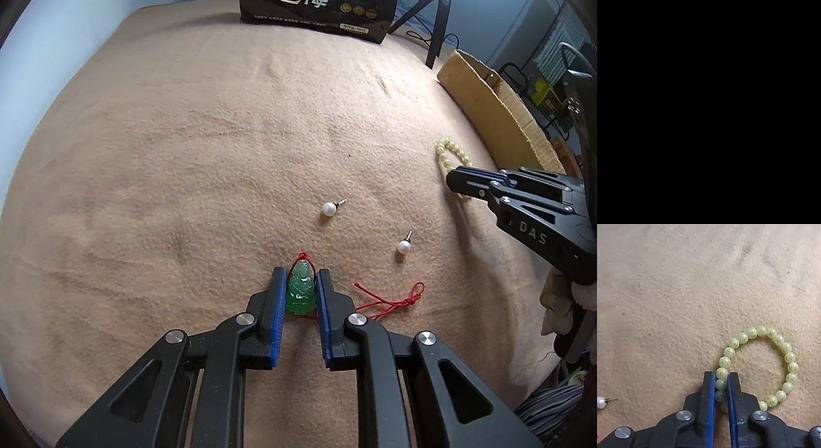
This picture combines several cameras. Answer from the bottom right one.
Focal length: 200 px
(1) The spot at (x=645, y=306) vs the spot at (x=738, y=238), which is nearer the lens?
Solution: The spot at (x=645, y=306)
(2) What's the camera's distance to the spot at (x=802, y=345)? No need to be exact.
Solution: 14 cm
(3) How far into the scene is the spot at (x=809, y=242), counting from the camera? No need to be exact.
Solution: 19 cm
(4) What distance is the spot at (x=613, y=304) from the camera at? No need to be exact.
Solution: 16 cm
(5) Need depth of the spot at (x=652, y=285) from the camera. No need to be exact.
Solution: 17 cm
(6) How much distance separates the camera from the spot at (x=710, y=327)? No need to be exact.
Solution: 15 cm
